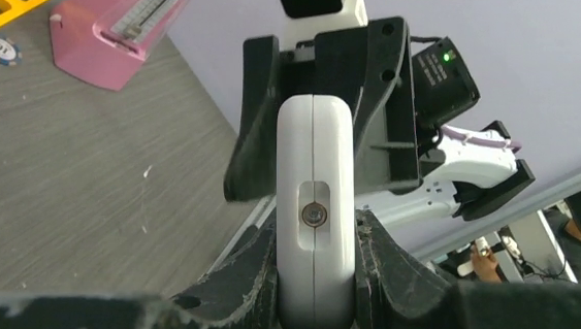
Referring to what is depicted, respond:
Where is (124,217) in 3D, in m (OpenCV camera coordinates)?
(-0.192, 0.061, 0.541)

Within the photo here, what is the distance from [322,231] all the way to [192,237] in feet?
1.813

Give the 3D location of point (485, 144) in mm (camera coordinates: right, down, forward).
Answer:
(231, -23, 505)

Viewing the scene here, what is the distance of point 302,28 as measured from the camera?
0.305 meters

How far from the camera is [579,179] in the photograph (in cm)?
77.2

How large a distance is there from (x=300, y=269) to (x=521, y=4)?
0.796m

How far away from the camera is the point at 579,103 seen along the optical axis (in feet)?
2.446

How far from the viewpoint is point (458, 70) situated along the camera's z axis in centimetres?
32.3

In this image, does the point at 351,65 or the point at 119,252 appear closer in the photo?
the point at 351,65

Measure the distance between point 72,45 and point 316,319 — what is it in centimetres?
56.9

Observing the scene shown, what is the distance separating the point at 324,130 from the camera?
0.096 metres

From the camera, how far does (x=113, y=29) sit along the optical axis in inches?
22.37

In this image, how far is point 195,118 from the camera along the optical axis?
0.781m

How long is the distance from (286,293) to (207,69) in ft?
2.756

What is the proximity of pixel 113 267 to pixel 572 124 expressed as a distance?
77.0 cm

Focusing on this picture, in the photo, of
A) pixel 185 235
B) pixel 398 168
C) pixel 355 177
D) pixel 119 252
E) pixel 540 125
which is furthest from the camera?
pixel 540 125

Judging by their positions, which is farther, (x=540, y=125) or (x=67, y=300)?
(x=540, y=125)

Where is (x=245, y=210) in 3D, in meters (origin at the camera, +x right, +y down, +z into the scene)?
(-0.074, 0.078, 0.767)

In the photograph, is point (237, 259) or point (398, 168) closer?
point (237, 259)

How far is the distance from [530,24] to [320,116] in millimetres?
784

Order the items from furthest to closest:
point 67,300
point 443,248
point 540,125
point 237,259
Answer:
1. point 443,248
2. point 540,125
3. point 237,259
4. point 67,300

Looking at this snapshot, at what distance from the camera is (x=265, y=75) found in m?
0.273

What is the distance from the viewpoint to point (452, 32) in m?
0.762
